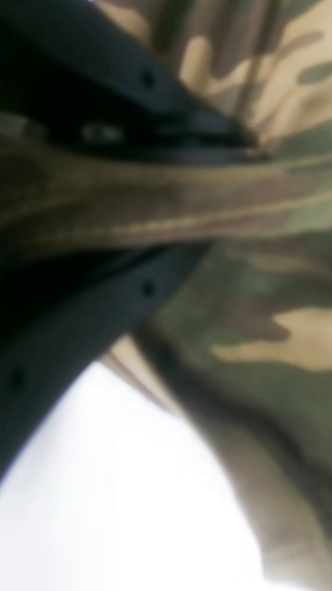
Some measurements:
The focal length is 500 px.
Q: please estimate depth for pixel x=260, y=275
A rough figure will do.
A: 148 mm
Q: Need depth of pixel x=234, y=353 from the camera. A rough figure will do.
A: 146 mm
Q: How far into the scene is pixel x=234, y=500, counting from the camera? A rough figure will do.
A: 160 mm
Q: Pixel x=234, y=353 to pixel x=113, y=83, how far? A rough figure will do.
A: 93 mm
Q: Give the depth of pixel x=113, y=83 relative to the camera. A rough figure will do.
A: 70 mm
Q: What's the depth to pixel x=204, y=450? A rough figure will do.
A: 157 mm
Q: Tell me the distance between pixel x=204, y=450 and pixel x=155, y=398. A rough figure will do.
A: 20 mm
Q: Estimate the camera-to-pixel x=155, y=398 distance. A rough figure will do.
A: 157 mm
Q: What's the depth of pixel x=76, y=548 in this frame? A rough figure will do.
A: 168 mm
